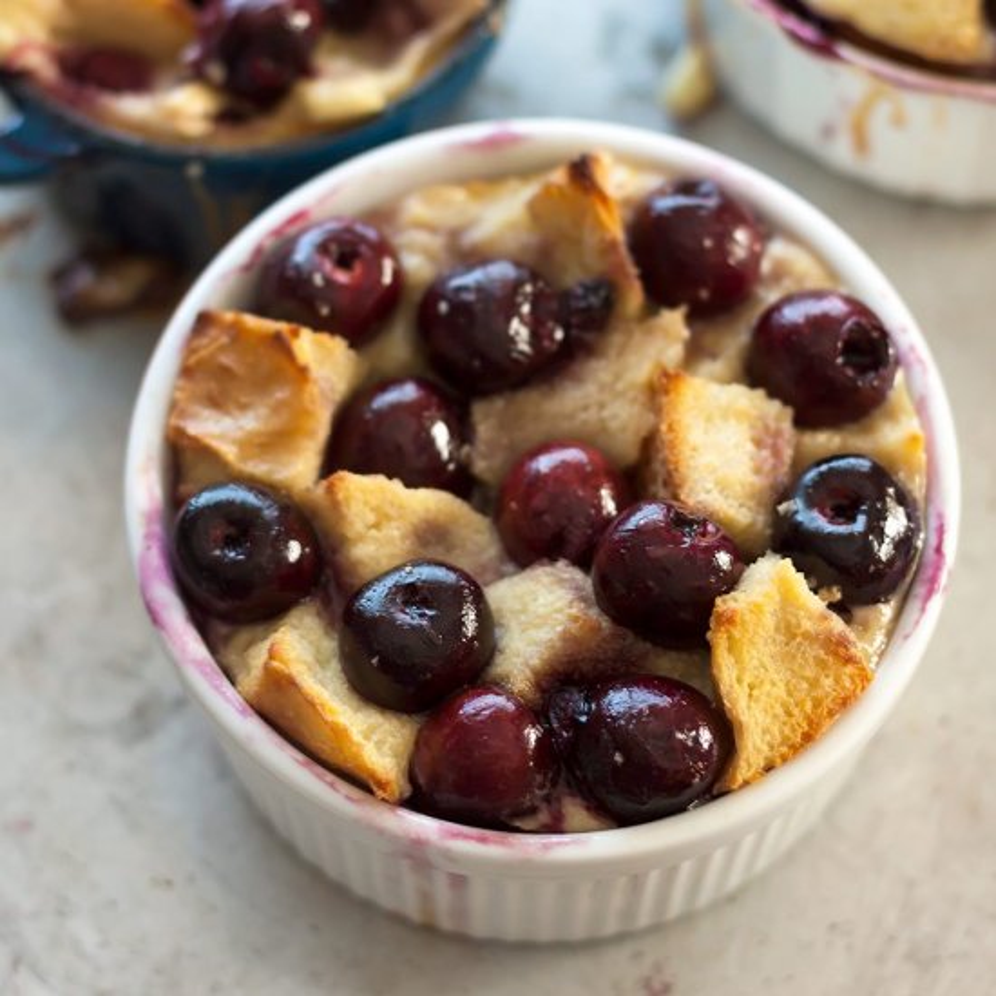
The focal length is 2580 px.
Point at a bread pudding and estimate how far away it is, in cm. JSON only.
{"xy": [549, 495], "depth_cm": 32.9}
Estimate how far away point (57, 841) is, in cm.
36.5
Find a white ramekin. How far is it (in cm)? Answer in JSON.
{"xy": [502, 859], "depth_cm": 31.3}
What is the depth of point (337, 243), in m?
0.35
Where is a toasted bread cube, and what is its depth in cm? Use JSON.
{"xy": [779, 667], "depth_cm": 31.5}
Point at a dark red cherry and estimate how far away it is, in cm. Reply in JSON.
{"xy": [640, 745], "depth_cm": 30.9}
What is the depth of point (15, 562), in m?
0.39
